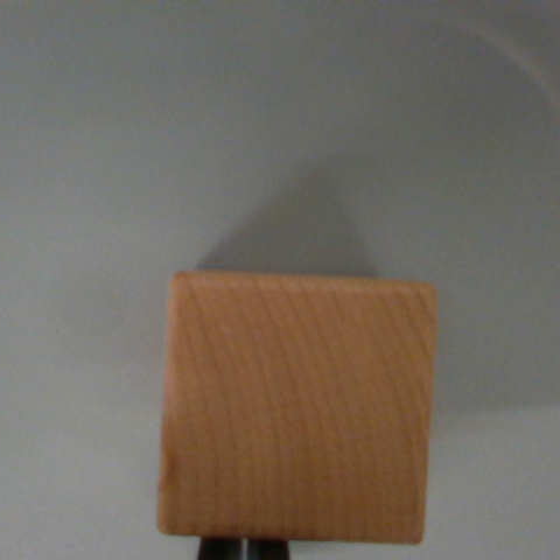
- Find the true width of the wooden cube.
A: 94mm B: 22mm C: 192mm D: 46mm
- D: 46mm
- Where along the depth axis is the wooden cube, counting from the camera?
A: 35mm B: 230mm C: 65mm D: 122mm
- D: 122mm
